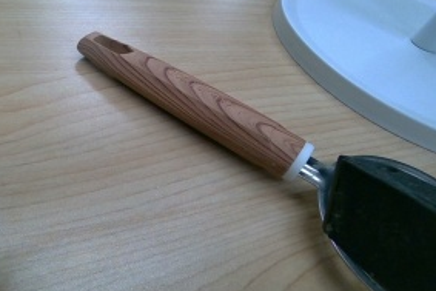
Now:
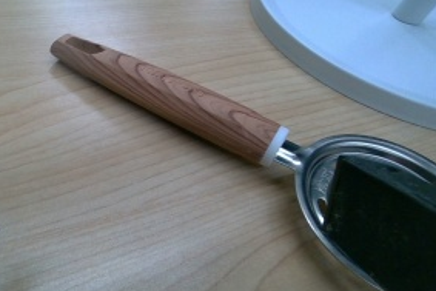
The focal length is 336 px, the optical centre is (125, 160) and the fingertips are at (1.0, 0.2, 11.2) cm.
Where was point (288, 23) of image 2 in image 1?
[311, 41]
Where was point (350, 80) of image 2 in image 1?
[370, 102]
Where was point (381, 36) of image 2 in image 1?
[400, 61]
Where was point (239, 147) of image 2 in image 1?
[264, 159]
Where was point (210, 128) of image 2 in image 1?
[235, 138]
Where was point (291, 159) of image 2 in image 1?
[313, 175]
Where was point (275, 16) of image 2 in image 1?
[298, 32]
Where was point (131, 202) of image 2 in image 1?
[154, 206]
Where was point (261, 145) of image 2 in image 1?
[286, 159]
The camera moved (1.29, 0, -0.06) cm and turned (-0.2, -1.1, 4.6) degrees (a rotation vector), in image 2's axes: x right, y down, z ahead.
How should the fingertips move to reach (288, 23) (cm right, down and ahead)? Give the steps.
In image 1: (311, 41)
Lens distortion: small
Corrected for the turn = (311, 41) rotated by (0.2, 1.1, -4.6) degrees = (309, 23)
Parallax in x = 309 - 288 = 21 px
Pixels from centre = 309 - 125 = 184 px
Depth = (focal length * move right - pixels from centre * move ahead) / parallax = (336 * 1.29 - 184 * (-0.06)) / 21 = (433.44 - (-11.04)) / 21 = 444.48 / 21 = 21.2 cm
Right of the camera ≈ 10.4 cm
Down from the camera ≈ -8.7 cm
Offset = (right, down, depth) - fingertips = (10.4, -8.7, 21.2) - (1.0, 0.2, 11.2) = (9.4, -8.9, 10.0) cm
Would the fingertips close on that exact spot? no
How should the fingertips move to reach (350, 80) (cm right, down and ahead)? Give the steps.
In image 1: (370, 102)
Lens distortion: small
Corrected for the turn = (370, 102) rotated by (0.2, 1.1, -4.6) degrees = (375, 80)
Parallax in x = 375 - 350 = 25 px
Pixels from centre = 375 - 125 = 250 px
Depth = (focal length * move right - pixels from centre * move ahead) / parallax = (336 * 1.29 - 250 * (-0.06)) / 25 = (433.44 - (-15)) / 25 = 448.44 / 25 = 17.9 cm
Right of the camera ≈ 12.2 cm
Down from the camera ≈ -4.3 cm
Offset = (right, down, depth) - fingertips = (12.2, -4.3, 17.9) - (1.0, 0.2, 11.2) = (11.2, -4.5, 6.7) cm
Would the fingertips close on that exact spot? no
